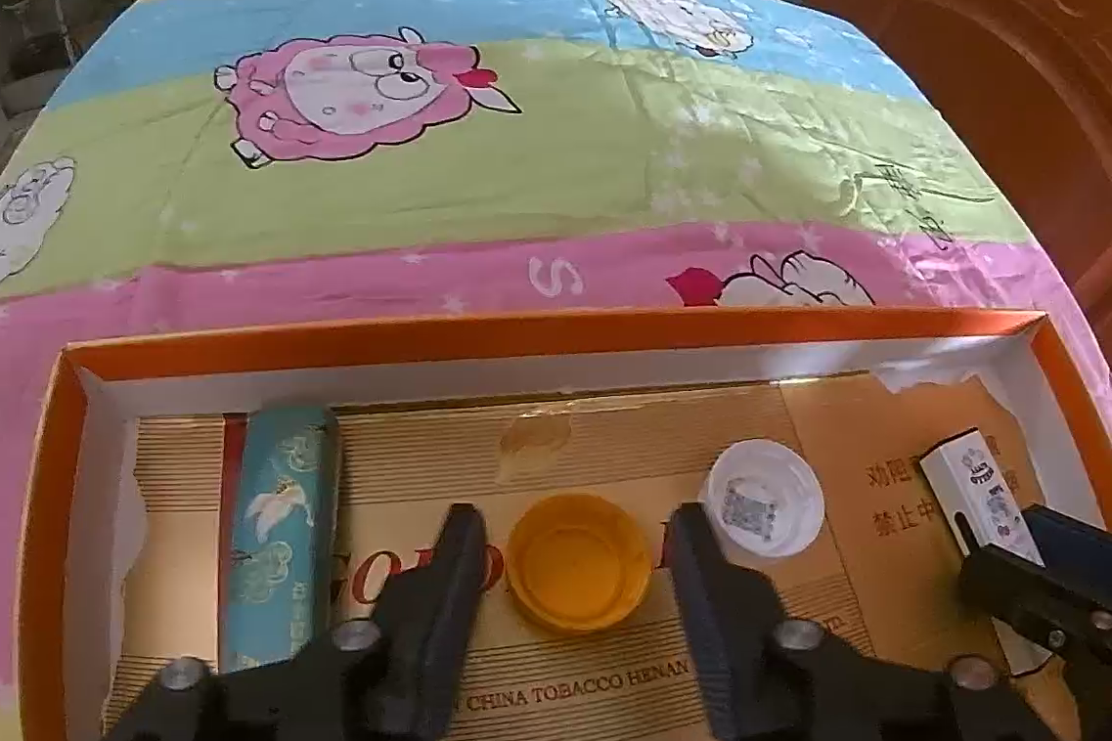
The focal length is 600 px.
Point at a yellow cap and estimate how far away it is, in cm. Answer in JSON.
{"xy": [579, 567], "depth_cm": 12.2}
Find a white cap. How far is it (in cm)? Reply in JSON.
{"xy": [764, 501], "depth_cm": 13.5}
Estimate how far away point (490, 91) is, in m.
0.23
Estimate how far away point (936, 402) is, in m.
0.18
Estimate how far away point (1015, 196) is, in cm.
49.3
